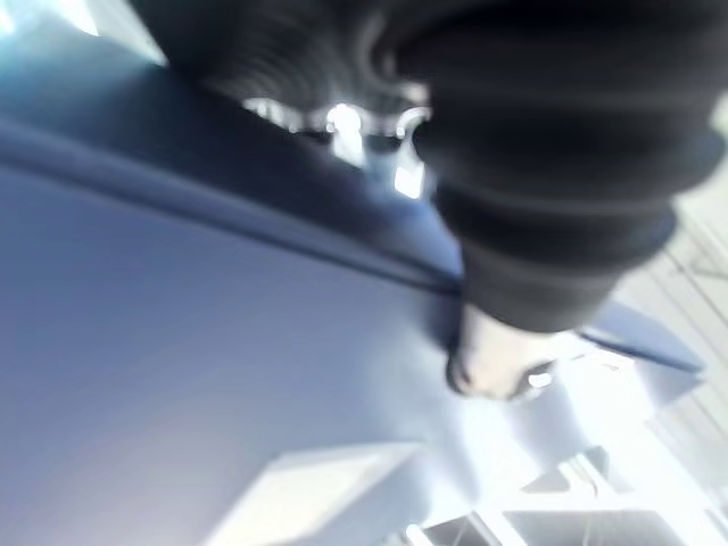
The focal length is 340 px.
Which object has the greater depth, the point at (21,143) or the point at (393,305)? Answer: The point at (393,305)
For this image, determine the depth of the point at (60,462). Use centimeters. Roughly is fine. Spell it out. Answer: Seven centimetres
What's the camera's distance to the point at (215,353) in centimeters? Roughly is fine. Spell it out. Answer: Seven centimetres
Taking 20 centimetres as the threshold, is the point at (228,83) beyond it from the camera? Answer: No
Between the point at (314,377) and the point at (139,340), which is nearer the lens? Answer: The point at (139,340)
What's the distance between the point at (228,83) and the point at (393,305) in centimeters? Roughly is fine. Spell it out. Answer: Six centimetres
